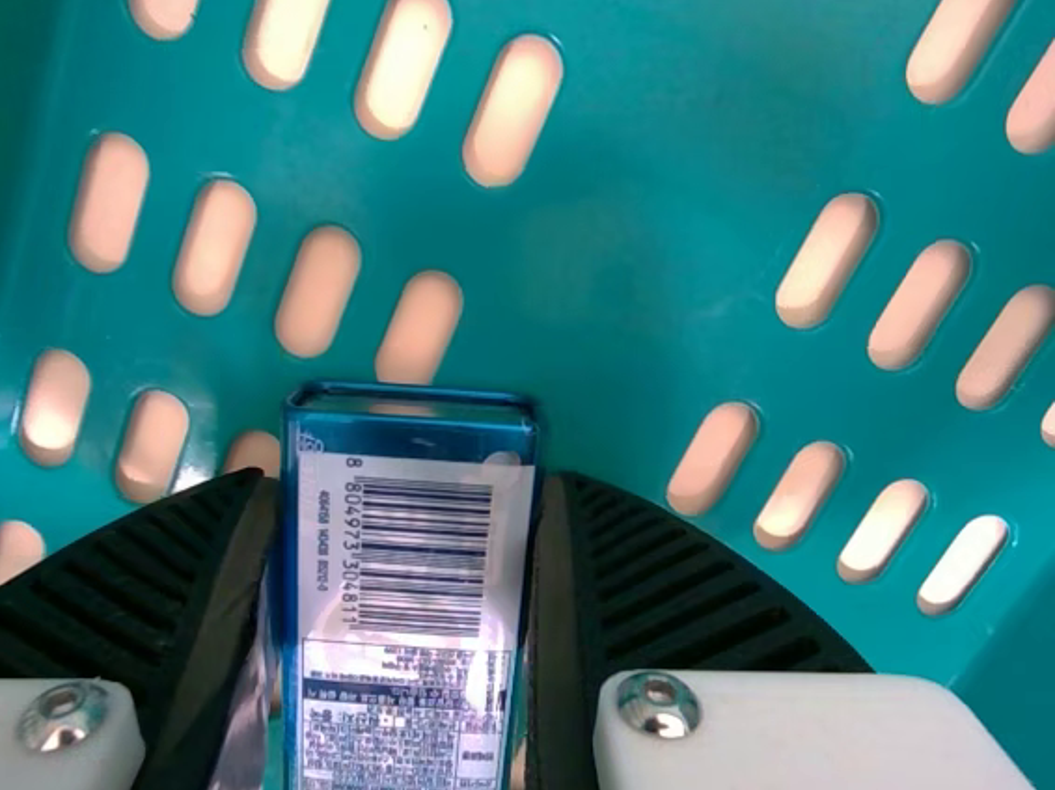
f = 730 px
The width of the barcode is 2.0 cm.
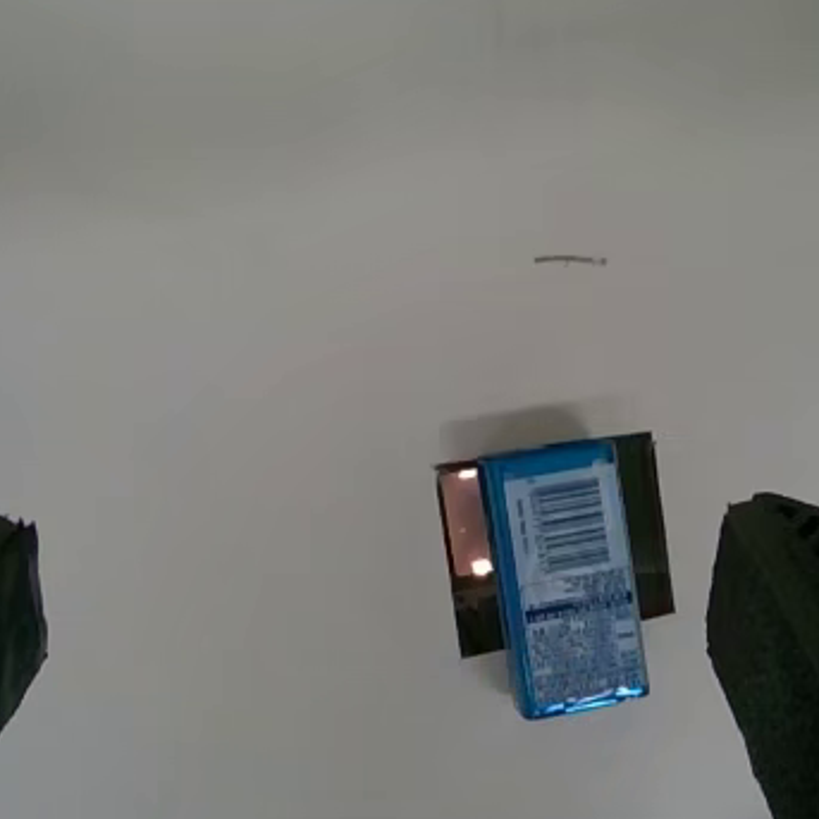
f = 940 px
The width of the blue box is 4.0 cm.
